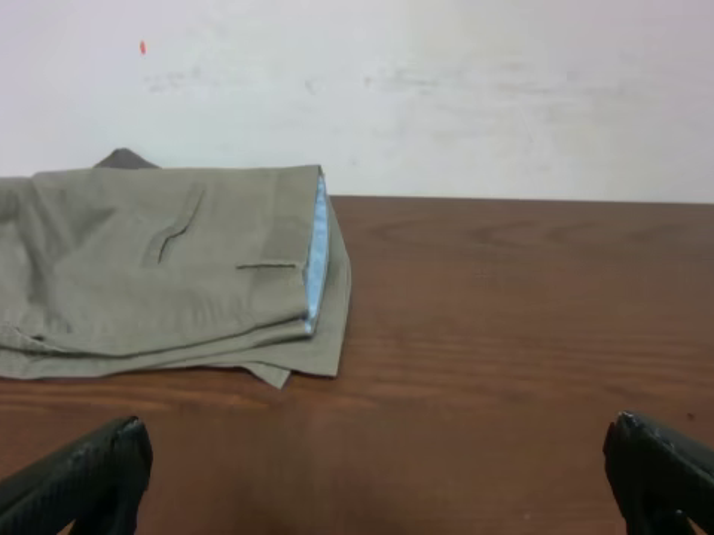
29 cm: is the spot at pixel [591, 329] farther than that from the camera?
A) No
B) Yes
B
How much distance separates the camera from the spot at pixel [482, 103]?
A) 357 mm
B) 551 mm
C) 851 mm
B
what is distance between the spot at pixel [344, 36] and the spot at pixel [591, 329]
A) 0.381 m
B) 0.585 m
A
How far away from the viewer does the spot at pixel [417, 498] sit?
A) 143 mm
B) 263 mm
B
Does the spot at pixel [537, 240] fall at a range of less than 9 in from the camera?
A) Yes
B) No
B
